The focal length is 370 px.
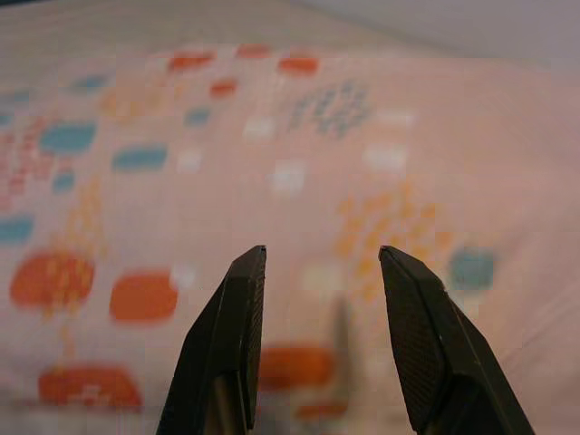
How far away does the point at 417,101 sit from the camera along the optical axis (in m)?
0.229

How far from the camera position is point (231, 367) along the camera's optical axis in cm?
6.7

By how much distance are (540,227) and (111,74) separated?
0.925 ft

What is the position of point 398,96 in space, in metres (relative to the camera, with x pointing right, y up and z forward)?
(0.068, 0.073, 0.232)

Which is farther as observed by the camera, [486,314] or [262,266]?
[486,314]

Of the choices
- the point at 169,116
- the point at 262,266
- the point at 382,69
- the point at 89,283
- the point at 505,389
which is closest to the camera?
the point at 505,389

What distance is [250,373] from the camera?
77 mm

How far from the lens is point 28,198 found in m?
0.181

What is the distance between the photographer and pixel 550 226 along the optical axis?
6.94 inches

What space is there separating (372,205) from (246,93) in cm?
11.3

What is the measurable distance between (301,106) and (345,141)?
4.1 cm

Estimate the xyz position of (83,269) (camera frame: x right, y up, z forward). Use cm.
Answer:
(-9.4, -2.6, 16.7)

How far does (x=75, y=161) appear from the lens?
0.194 meters

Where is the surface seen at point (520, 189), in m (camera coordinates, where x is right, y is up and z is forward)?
(0.117, 0.011, 0.185)

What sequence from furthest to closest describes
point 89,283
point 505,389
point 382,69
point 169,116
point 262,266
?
point 382,69, point 169,116, point 89,283, point 262,266, point 505,389

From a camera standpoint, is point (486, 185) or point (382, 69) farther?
point (382, 69)

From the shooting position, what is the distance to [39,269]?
0.546 ft

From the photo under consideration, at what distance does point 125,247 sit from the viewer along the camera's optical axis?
171mm

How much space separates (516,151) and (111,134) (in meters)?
0.226

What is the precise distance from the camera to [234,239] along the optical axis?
6.76 inches

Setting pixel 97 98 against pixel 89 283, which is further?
pixel 97 98

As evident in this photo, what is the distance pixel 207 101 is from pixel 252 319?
7.13 inches

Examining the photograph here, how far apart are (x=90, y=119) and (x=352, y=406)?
21.2cm
